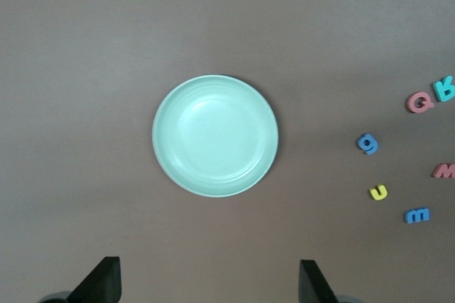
Question: Tell me how much farther the gripper must advance to line up with the mint green plate near (215,125). Measure in centimetres.
Answer: 34.7 cm ahead.

